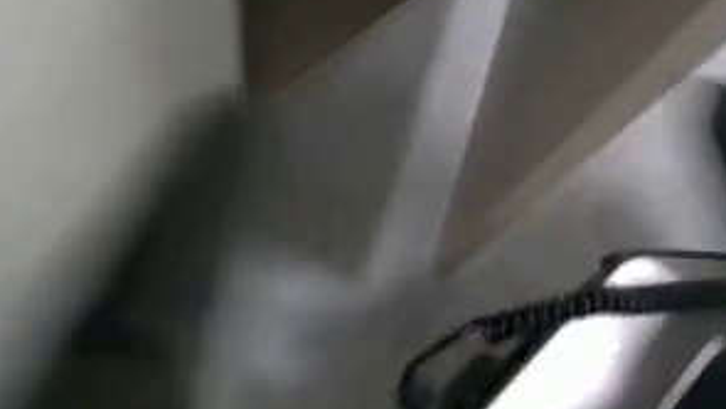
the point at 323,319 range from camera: 71.3 centimeters
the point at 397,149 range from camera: 75.5 centimeters
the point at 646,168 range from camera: 78.9 centimeters
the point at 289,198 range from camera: 72.8 centimeters
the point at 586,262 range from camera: 77.4 centimeters
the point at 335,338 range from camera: 71.1 centimeters
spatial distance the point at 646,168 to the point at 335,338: 35.2 centimeters
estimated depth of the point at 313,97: 74.4 centimeters
